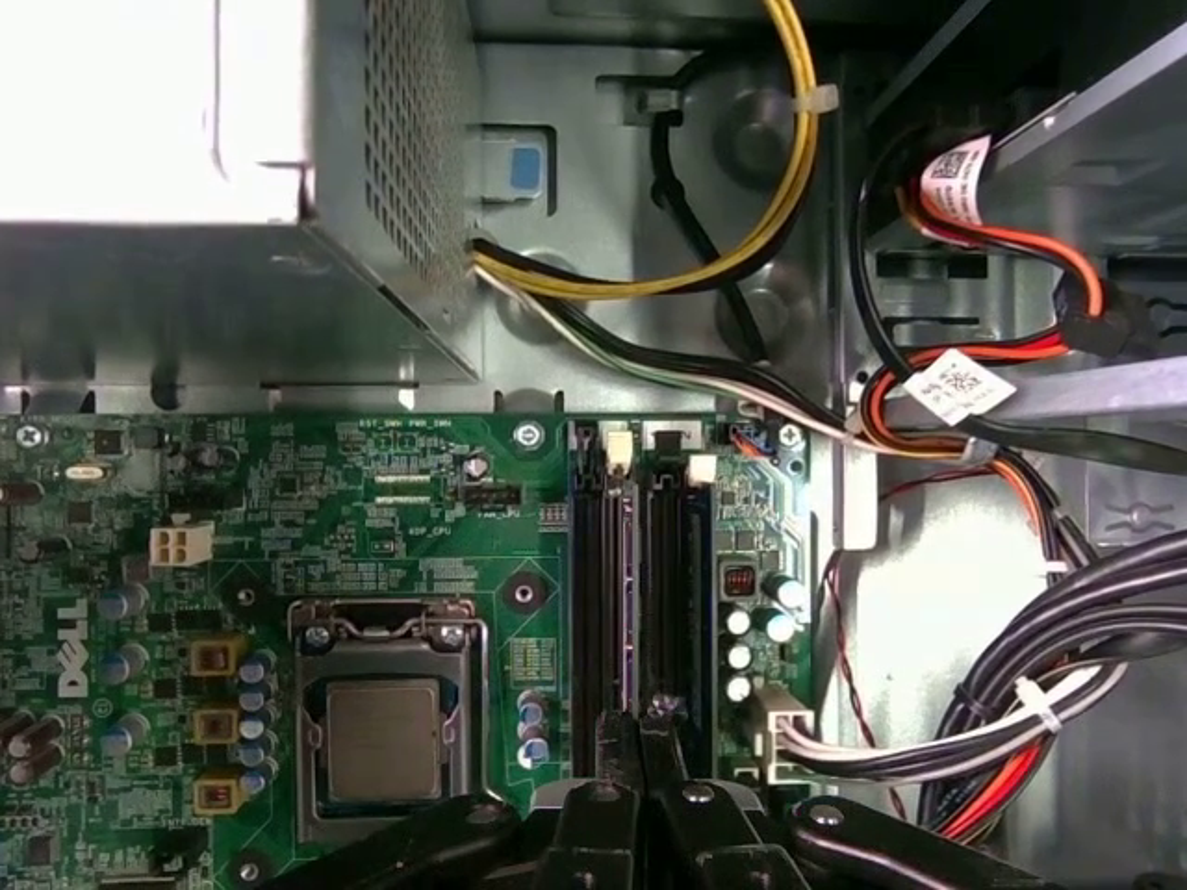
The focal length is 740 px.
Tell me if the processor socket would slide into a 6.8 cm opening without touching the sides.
Yes.
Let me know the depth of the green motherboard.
20.1 cm.
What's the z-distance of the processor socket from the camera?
19.5 cm.
